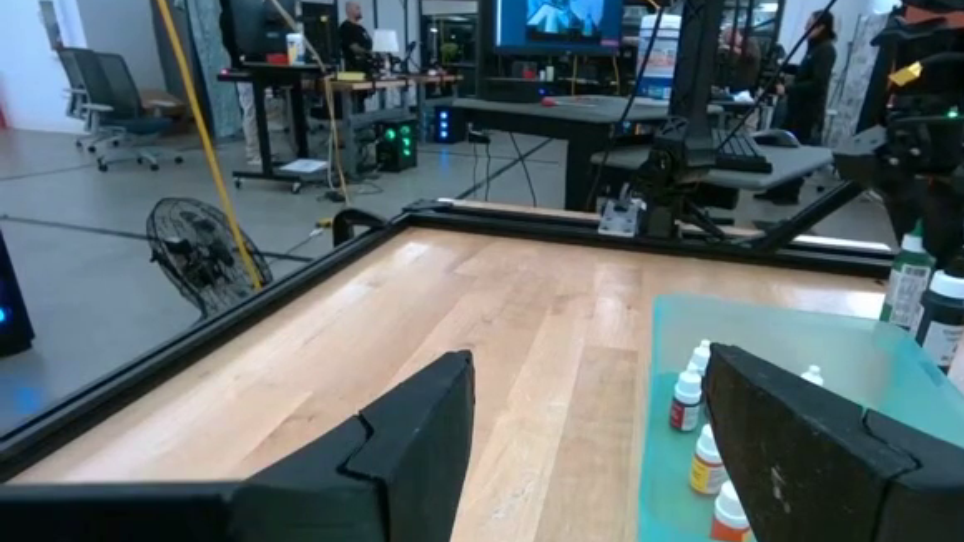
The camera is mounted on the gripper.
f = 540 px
If the green tray seen at (876,369) were knocked straight sideways toward the farther of the photo's left and right edges, which edge would it head for, left or right? -> left
As a diptych made by cutting this image in two, which panel shows the part of the green tray seen at (876,369), right or left? -> right
